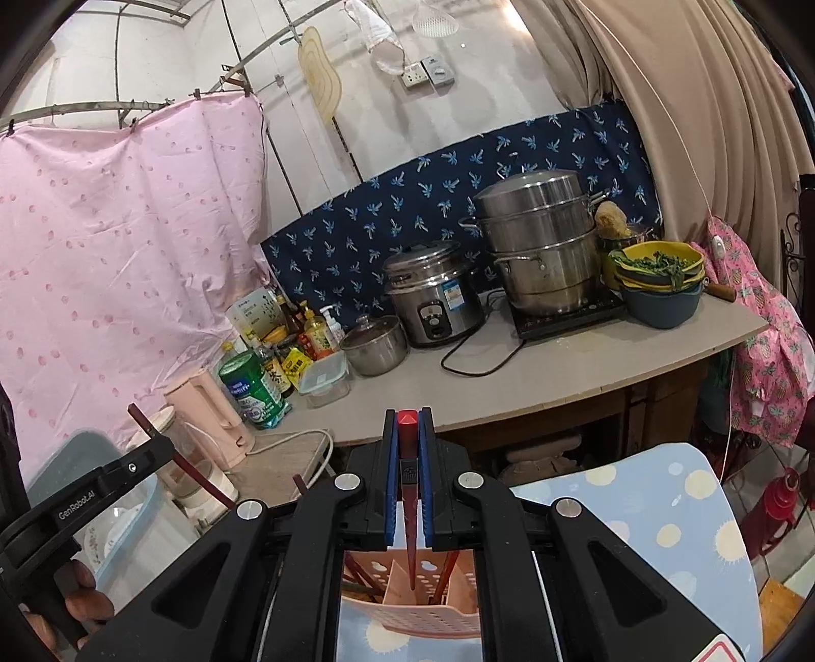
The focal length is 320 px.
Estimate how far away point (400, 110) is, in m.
0.92
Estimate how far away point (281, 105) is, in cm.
93.4
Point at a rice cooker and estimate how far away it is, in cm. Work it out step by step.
Location: (431, 291)
Endpoints: (394, 304), (472, 283)
Size in the image = √((472 − 394)² + (304 − 283)²) = 81 px
True size ≈ 22.3 cm
Depth = focal length × true size / size in the image = 320 × 22.3 / 81 = 88.1 cm
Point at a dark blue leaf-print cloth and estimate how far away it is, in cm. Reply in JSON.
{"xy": [326, 258], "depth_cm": 112.5}
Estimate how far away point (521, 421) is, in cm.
67.7
